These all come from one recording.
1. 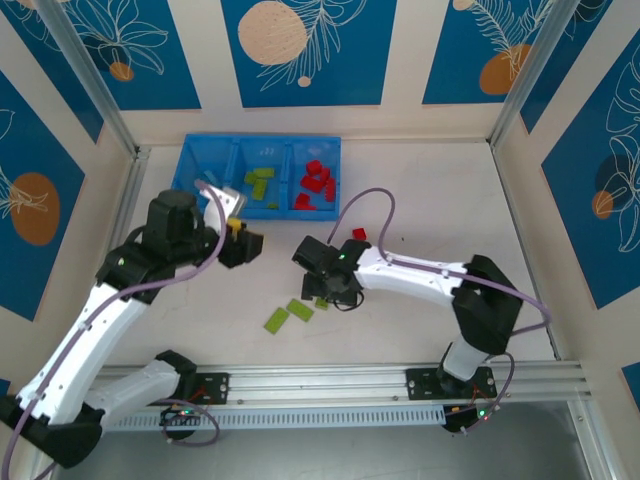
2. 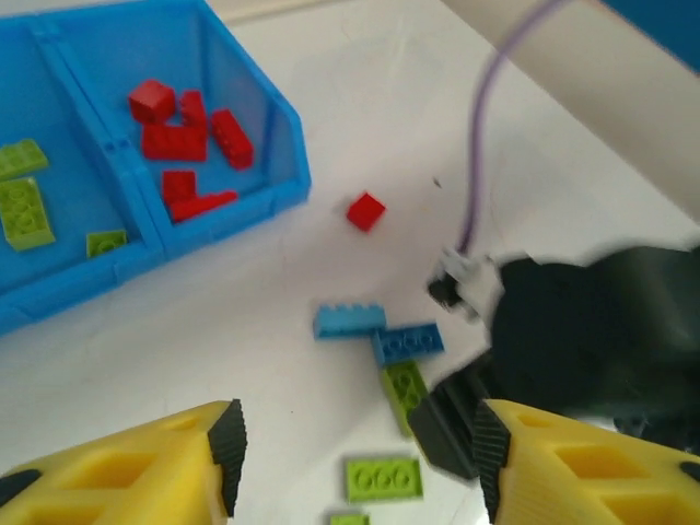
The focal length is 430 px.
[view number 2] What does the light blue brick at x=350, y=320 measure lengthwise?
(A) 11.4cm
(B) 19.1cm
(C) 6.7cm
(C)
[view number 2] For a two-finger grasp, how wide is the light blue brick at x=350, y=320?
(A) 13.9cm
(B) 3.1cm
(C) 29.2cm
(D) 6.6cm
(B)
